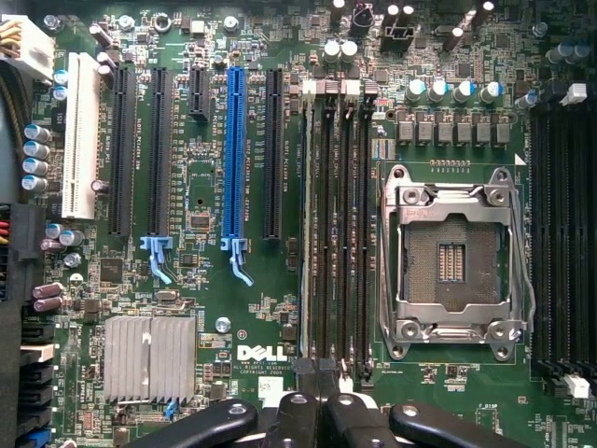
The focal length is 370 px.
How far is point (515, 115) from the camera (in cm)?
20.1
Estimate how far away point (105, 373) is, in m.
0.186
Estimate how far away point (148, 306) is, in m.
0.198
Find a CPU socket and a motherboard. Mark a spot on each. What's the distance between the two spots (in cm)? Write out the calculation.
CPU socket: at (451, 288), depth ≈ 19.5 cm
Motherboard: at (270, 184), depth ≈ 19.2 cm
Difference in the image plane ≈ 11.0 cm
Depth difference = 19.5 − 19.2 = 0.3 cm
Total distance = √(difference in the image plane² + depth difference²) = √(11.0² + 0.3²) = 11.0 cm
